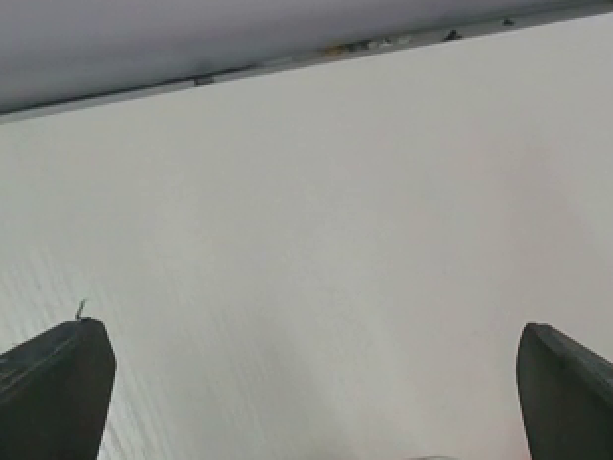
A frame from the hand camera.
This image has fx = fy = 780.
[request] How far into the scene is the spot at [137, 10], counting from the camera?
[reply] 37.6cm
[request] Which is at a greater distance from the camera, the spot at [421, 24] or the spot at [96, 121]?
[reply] the spot at [421, 24]
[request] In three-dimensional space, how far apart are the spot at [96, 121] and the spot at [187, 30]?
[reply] 7.2cm
